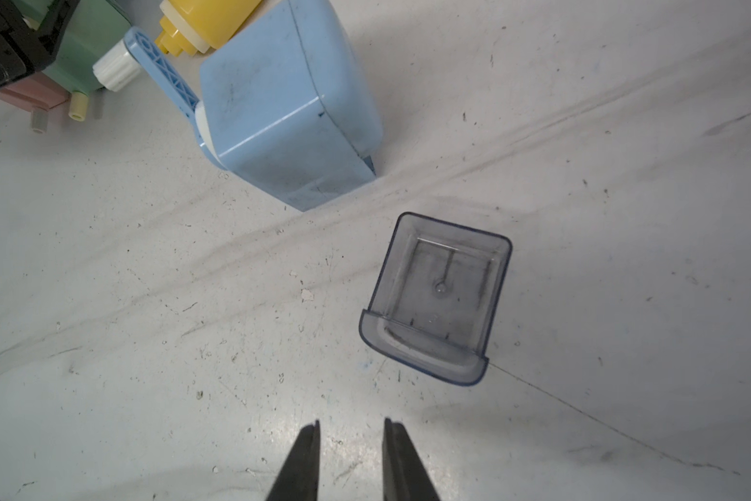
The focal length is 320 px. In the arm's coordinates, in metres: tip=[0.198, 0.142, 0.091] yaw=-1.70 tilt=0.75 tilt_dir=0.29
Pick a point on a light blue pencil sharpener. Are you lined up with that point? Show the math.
Light blue pencil sharpener: at (285, 122)
Going straight down, the gripper lands at: (406, 394)
Error right in the image ≈ -0.027 m
Error up in the image ≈ 0.101 m
Image right, in the arm's axes = (cos(yaw), sin(yaw)) = (cos(-1.70), sin(-1.70)) = (-0.129, -0.992)
Image up, in the arm's axes = (-sin(yaw), cos(yaw)) = (0.992, -0.129)
Move = error right · image right + error up · image up = -0.027 · (-0.129, -0.992) + 0.101 · (0.992, -0.129) = (0.104, 0.014) m
Target = tip + move = (0.198, 0.142) + (0.104, 0.014) = (0.302, 0.156) m
Length of the move = √(0.104² + 0.014²) = 0.105 m
Lined up (within 0.02 m)? 0.105 ≥ 0.02, so no
